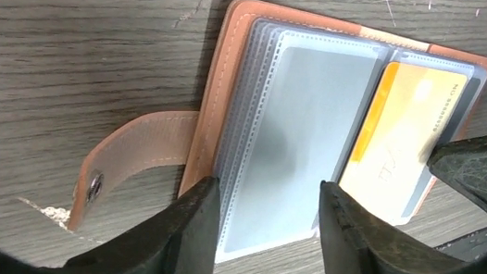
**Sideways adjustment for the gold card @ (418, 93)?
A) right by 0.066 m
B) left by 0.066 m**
A

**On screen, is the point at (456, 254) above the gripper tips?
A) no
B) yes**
A

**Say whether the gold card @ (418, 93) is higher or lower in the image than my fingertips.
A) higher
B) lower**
A

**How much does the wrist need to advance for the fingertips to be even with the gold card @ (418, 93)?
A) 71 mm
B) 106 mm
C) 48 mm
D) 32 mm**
C

